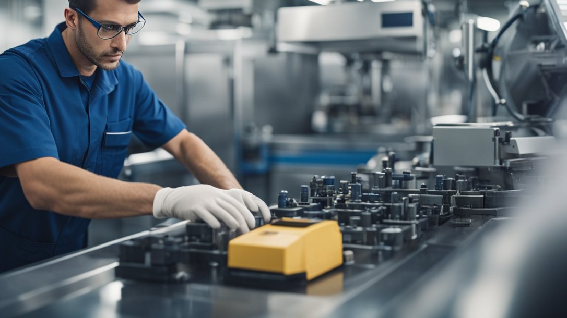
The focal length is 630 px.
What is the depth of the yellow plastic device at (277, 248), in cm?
108.4
